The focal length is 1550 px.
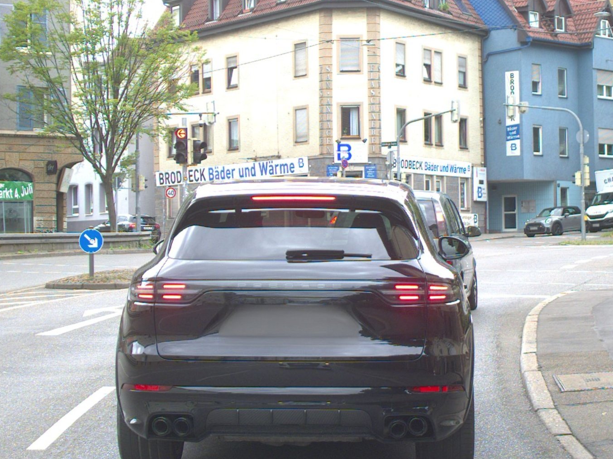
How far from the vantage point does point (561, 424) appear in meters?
10.8

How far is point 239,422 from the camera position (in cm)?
773

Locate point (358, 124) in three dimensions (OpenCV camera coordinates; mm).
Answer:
(2686, -5324, 79305)

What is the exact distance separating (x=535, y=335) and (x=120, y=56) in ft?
144

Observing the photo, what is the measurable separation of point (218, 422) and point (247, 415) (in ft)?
0.55

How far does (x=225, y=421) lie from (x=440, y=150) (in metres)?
70.8

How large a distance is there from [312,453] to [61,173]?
2187 inches

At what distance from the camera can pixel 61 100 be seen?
206 feet

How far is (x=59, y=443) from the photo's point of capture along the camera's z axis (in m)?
9.89

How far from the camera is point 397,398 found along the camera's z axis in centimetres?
779

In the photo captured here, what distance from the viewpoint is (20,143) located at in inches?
2425

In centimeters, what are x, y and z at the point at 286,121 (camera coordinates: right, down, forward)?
(-102, -535, 7737)

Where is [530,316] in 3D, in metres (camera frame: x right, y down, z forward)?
(2.83, 1.09, 19.54)

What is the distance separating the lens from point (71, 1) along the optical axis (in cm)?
5673

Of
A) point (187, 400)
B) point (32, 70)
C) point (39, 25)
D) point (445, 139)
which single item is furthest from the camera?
point (445, 139)

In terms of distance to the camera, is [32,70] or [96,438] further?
[32,70]

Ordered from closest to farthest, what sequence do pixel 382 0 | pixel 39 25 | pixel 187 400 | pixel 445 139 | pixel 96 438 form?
pixel 187 400 → pixel 96 438 → pixel 39 25 → pixel 382 0 → pixel 445 139

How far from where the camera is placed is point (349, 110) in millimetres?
73955

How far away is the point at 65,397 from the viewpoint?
39.0 ft

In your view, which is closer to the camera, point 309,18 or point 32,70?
point 32,70

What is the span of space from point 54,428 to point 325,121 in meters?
64.8

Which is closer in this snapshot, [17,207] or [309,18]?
[17,207]

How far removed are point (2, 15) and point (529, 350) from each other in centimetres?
4842
